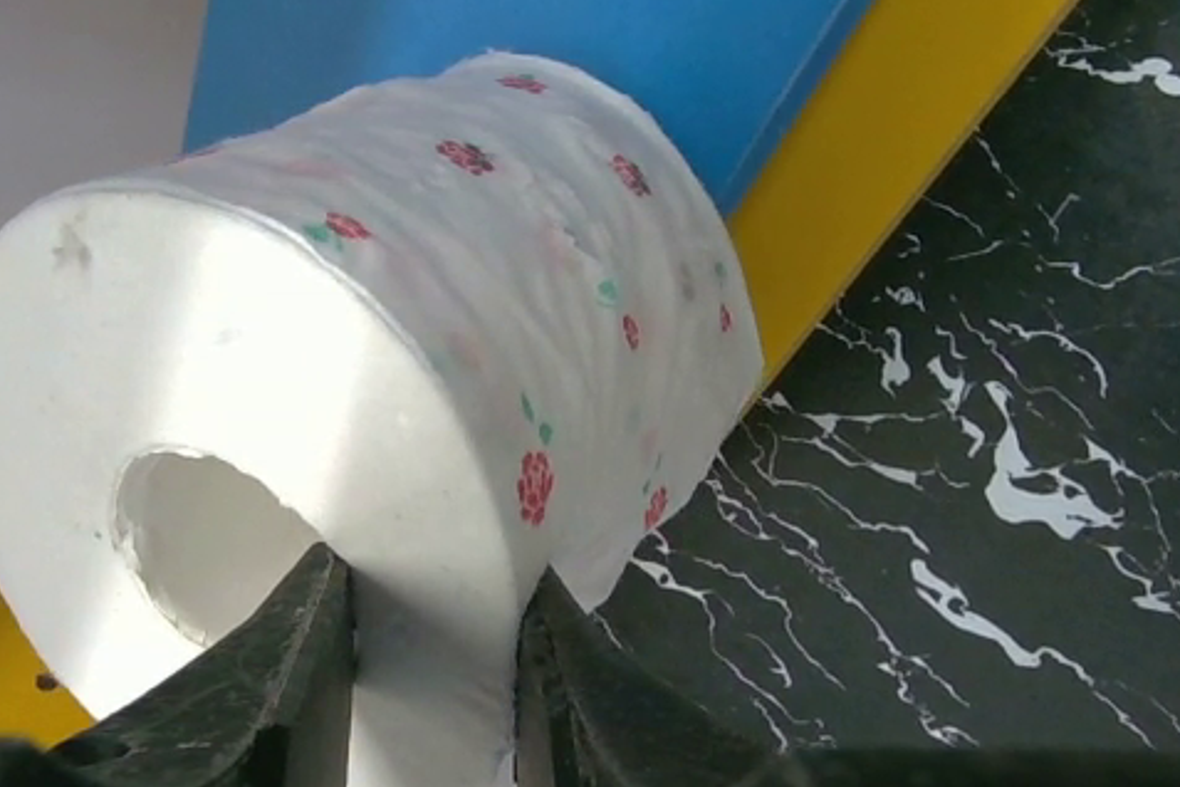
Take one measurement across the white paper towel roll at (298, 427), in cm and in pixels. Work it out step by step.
Actual size ≈ 15.5 cm
Opposite edges: (100, 714), (553, 61)
Apparent size = √((553 − 100)² + (714 − 61)²) = 795 px
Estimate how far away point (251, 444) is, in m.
0.125
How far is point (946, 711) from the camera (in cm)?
36.4
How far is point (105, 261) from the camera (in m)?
0.123
